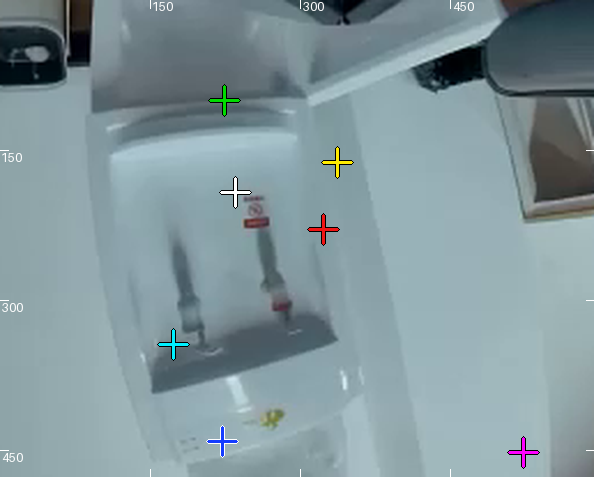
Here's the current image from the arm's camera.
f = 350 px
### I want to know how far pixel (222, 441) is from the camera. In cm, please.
roughly 40.8 centimeters

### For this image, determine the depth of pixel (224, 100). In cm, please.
roughly 45.4 centimeters

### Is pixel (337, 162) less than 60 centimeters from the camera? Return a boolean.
false

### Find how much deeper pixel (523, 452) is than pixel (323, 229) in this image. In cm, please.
roughly 41.2 centimeters

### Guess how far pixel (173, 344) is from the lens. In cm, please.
roughly 42.0 centimeters

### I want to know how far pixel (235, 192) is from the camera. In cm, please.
roughly 45.4 centimeters

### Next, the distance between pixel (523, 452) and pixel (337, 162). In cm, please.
roughly 105.4 centimeters

